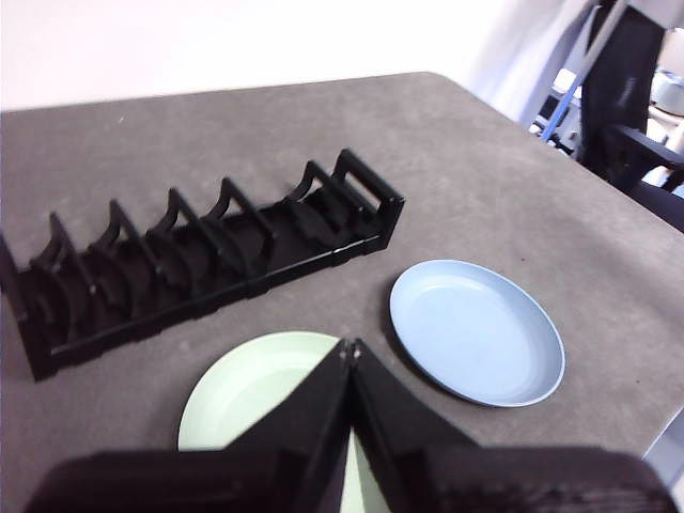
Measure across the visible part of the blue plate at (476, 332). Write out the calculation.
Actual span: about 20.1 cm
Edges: (395, 282), (558, 386)
Apparent span = sqrt((558 - 395)^2 + (386 - 282)^2) = 193 px
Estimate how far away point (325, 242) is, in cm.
57.8
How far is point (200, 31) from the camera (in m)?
0.74
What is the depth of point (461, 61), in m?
1.20
